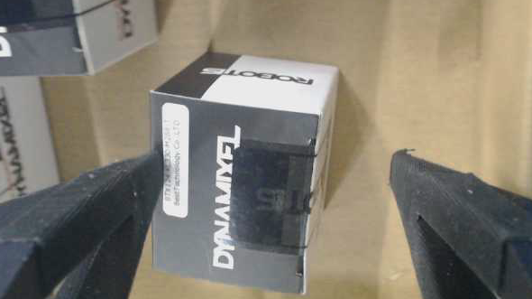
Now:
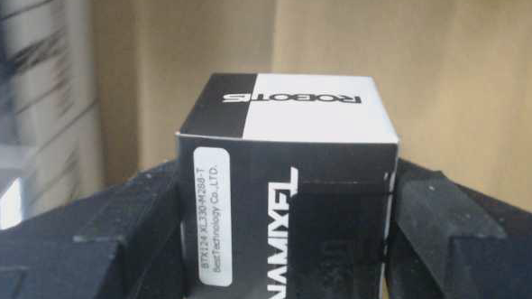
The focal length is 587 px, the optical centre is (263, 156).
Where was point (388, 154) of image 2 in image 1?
moved
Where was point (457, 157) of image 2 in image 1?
hidden
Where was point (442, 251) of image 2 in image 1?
on the gripper
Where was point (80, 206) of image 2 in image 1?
on the gripper
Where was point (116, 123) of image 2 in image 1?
hidden
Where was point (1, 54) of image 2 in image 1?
out of view
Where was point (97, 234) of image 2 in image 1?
on the gripper
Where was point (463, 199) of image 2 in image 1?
on the gripper
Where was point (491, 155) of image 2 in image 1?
hidden
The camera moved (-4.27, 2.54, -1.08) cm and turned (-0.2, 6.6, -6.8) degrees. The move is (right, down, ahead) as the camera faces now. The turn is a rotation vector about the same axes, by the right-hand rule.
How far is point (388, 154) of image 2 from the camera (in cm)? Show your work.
Match in image 1: it moved, so can't triangulate
Estimated depth ≈ 12.7 cm
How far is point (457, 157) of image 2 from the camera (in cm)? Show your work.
Match in image 1: hidden, so can't triangulate
Estimated depth ≈ 23.2 cm
